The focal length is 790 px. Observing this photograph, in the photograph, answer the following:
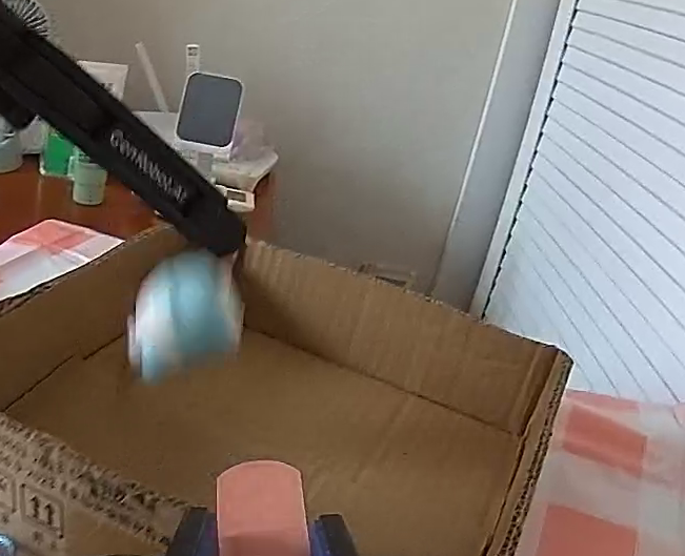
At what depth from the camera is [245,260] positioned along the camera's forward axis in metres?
0.487

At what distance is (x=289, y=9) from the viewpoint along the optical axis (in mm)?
1001

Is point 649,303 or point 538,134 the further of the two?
point 538,134

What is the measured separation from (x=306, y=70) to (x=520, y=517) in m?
0.845

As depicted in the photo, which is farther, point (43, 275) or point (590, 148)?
point (590, 148)

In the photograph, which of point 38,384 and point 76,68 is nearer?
point 76,68

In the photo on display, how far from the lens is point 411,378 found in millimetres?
472

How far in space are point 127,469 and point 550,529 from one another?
0.222 m

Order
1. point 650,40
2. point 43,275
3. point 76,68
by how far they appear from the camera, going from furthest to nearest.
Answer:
point 650,40
point 43,275
point 76,68

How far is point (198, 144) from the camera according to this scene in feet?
2.715

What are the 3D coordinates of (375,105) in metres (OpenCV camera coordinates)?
(0.047, -0.237, 1.062)

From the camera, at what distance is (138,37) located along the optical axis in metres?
0.997

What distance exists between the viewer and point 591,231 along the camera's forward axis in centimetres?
81.7

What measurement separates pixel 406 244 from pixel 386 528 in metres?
0.822

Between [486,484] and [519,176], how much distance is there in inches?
28.34

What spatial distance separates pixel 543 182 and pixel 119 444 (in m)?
0.748

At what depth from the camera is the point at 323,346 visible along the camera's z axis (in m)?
0.485

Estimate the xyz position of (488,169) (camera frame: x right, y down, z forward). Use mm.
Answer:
(206, -154, 1089)

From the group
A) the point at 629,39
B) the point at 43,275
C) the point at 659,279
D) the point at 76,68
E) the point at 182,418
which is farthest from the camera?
the point at 629,39

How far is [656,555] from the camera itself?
1.274 feet

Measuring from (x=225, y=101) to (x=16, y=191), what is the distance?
0.249 m

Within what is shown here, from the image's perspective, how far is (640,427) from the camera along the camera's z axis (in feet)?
1.680

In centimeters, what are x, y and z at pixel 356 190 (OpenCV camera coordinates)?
(2.0, -12.4, 111.4)
